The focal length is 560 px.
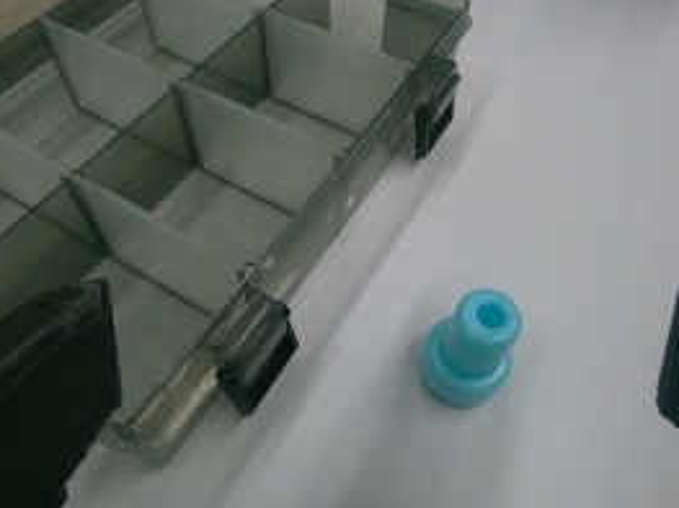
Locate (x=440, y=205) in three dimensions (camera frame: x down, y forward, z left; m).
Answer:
(-0.019, 0.216, -0.039)

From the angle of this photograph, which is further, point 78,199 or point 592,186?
point 592,186

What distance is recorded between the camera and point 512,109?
0.248 m

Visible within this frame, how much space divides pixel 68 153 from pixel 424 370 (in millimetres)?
160

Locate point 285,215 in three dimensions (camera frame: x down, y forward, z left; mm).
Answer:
(-14, 207, 20)

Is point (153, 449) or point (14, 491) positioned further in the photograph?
point (153, 449)

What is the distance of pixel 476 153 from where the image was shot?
9.16 inches

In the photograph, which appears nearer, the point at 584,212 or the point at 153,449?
the point at 153,449

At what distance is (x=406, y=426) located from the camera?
168 millimetres

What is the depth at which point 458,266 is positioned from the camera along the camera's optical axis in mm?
201

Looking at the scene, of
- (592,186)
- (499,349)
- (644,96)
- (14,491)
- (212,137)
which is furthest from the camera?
(644,96)

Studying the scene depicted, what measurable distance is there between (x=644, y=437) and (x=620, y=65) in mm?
182

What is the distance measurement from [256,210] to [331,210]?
40 millimetres

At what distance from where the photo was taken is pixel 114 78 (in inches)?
8.02

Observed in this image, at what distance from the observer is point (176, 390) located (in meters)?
0.134

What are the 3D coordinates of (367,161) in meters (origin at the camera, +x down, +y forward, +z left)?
(-0.031, 0.188, -0.009)

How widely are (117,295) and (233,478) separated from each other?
0.072 metres

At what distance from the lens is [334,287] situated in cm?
19.4

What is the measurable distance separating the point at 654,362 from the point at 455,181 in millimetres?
95

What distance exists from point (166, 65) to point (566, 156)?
0.179 meters

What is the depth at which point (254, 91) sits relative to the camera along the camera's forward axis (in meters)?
0.230

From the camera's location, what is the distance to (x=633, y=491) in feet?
0.528

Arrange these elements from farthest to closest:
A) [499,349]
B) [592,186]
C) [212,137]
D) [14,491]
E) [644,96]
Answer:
[644,96] → [592,186] → [212,137] → [499,349] → [14,491]
